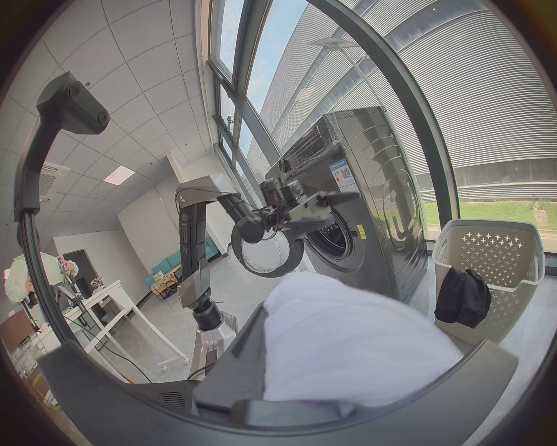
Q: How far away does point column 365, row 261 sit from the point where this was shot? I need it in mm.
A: 519
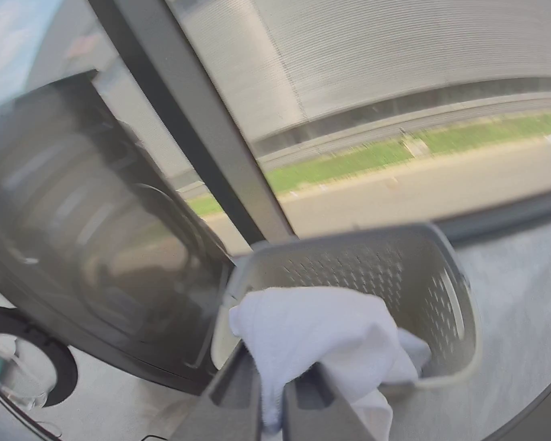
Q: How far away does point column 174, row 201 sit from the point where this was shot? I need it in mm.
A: 477
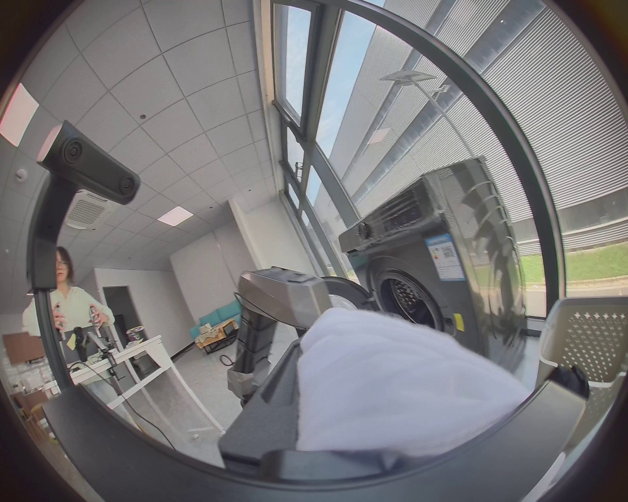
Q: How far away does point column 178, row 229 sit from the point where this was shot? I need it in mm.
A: 3690
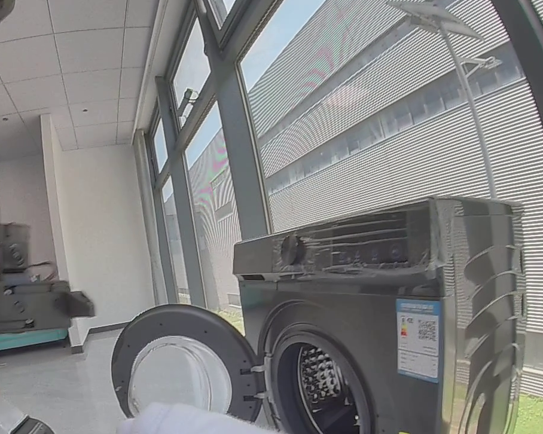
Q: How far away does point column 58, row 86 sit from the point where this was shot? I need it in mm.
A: 2932
